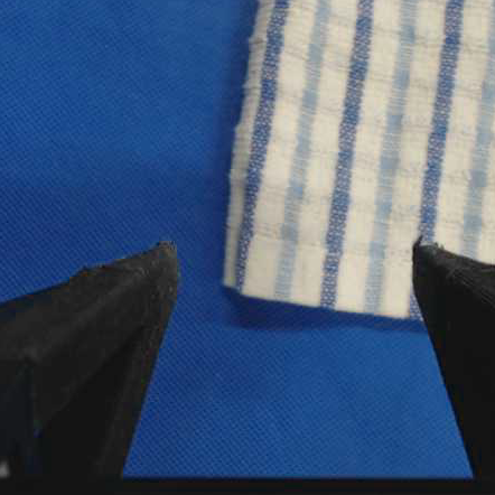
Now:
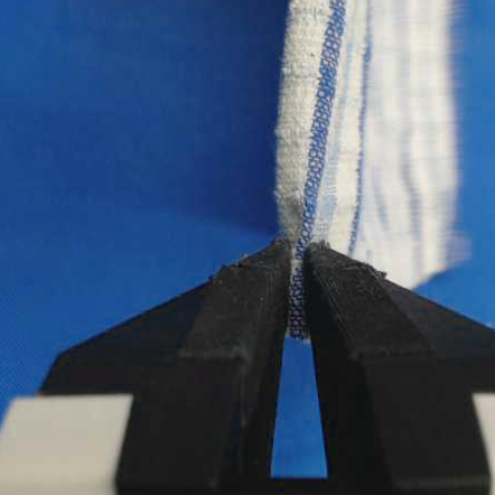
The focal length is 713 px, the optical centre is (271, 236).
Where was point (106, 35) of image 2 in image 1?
[25, 17]
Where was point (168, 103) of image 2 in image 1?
[106, 99]
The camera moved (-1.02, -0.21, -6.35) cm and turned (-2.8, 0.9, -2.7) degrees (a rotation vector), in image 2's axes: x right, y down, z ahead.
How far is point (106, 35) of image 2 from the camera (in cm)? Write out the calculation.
In image 1: (25, 17)
Lens distortion: small
Without the rotation = (25, 17) rotated by (2.8, -0.9, 2.7) degrees = (20, -35)
Disparity in x = 20 - 106 = -86 px
Pixels from centre = 20 - 271 = -251 px
Depth = (focal length * move right - pixels from centre * move ahead) / disparity = (713 * (-1.02) - (-251) * (-6.35)) / (-86) = (-727.26 - 1593.85) / (-86) = -2321.11 / (-86) = 27.0 cm
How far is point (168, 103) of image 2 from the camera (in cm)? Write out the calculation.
In image 1: (106, 99)
Lens distortion: small
Without the rotation = (106, 99) rotated by (2.8, -0.9, 2.7) degrees = (100, 54)
Disparity in x = 100 - 168 = -68 px
Pixels from centre = 100 - 271 = -171 px
Depth = (focal length * move right - pixels from centre * move ahead) / disparity = (713 * (-1.02) - (-171) * (-6.35)) / (-68) = (-727.26 - 1085.85) / (-68) = -1813.11 / (-68) = 26.7 cm
